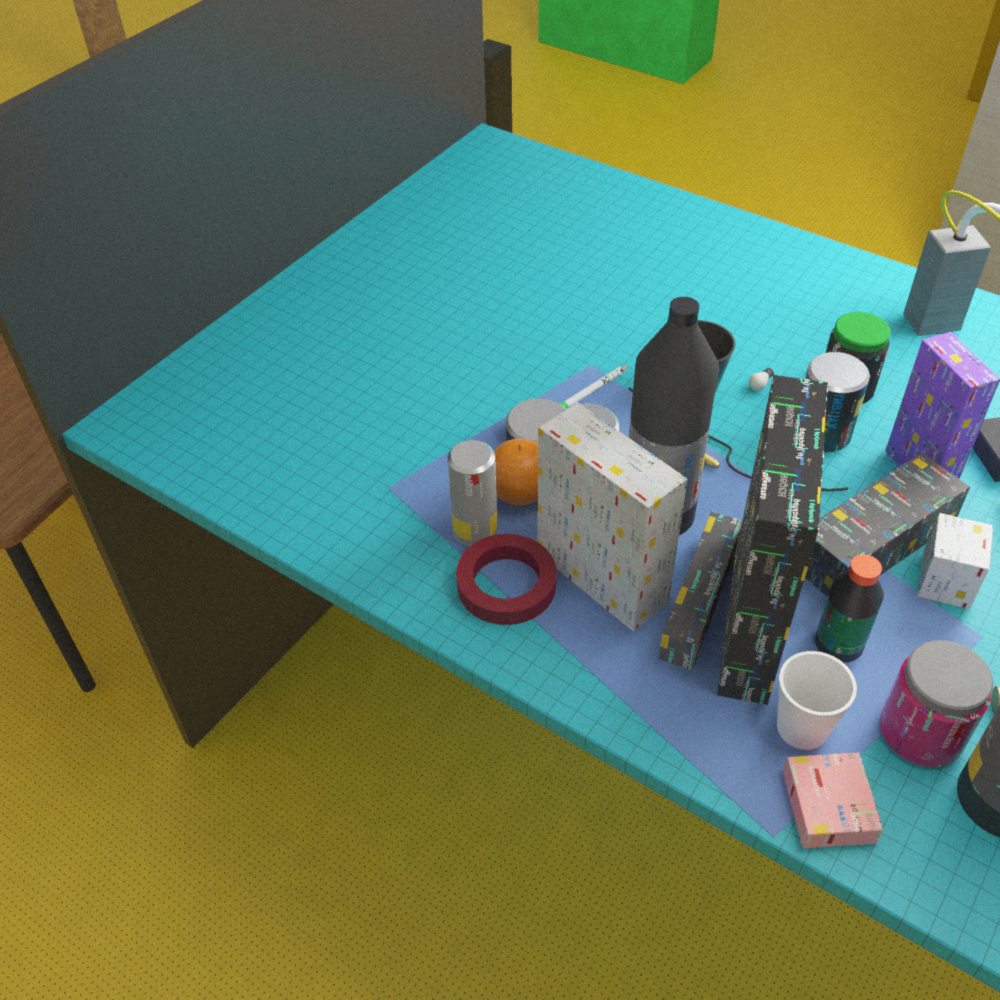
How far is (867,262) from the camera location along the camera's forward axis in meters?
1.68

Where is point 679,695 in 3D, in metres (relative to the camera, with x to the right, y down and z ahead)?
(0.189, 0.206, 1.167)

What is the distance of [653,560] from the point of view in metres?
1.15

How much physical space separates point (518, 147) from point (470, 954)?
1353mm

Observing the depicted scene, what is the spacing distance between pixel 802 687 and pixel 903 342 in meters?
0.64

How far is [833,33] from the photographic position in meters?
3.93

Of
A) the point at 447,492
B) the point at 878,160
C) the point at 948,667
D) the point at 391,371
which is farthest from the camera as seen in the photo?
the point at 878,160

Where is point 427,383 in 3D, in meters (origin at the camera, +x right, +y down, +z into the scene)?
(-0.099, -0.159, 1.512)

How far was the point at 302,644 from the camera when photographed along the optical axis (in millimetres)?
2193

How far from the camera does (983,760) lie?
102.2 centimetres

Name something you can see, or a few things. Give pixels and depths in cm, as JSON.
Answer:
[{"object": "cup", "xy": [813, 692], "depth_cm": 113.2}]

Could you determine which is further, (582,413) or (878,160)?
(878,160)

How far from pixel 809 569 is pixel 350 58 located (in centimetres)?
99.5

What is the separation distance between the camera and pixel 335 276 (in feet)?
5.52

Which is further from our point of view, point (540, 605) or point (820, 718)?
point (540, 605)

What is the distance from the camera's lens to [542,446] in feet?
3.82

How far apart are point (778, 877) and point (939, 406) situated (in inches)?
36.96

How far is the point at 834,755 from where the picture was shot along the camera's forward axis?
3.553ft
